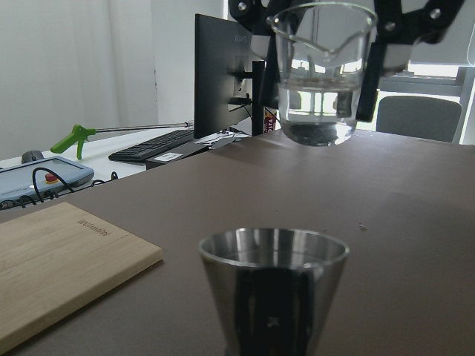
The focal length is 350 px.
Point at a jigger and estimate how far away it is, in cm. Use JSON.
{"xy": [272, 277], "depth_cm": 12.8}
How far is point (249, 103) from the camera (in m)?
1.188
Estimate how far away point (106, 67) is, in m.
2.449
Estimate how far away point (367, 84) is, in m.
0.168
